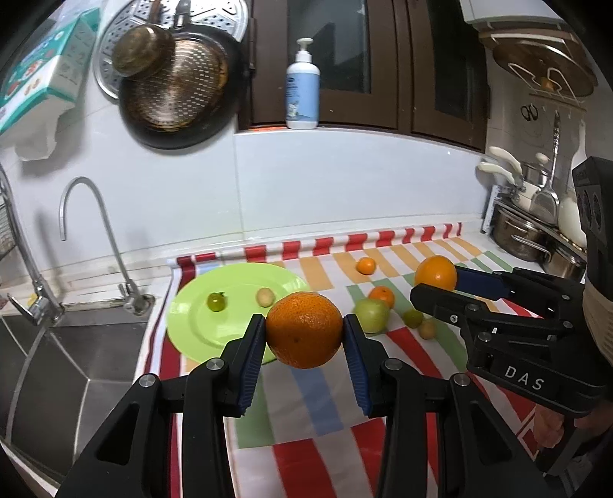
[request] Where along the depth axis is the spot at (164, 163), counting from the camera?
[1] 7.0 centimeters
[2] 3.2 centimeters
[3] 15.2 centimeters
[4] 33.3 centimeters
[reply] 4
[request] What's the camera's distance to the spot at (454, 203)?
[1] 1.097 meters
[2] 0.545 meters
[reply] 2
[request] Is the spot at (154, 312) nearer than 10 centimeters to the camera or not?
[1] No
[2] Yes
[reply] 1
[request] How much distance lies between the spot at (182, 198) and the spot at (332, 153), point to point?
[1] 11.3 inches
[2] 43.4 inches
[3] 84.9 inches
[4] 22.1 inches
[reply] 1
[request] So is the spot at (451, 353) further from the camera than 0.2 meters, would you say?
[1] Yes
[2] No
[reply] 1
